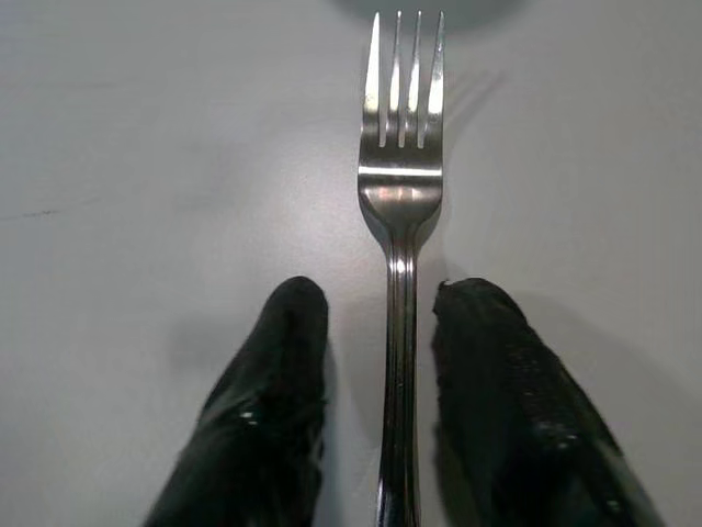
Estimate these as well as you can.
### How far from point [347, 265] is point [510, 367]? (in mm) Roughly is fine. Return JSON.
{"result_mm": 55}

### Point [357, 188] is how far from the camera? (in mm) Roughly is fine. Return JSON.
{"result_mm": 116}

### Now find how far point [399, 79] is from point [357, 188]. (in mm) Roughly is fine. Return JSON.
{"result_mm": 39}

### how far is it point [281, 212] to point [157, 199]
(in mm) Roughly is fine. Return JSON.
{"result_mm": 36}

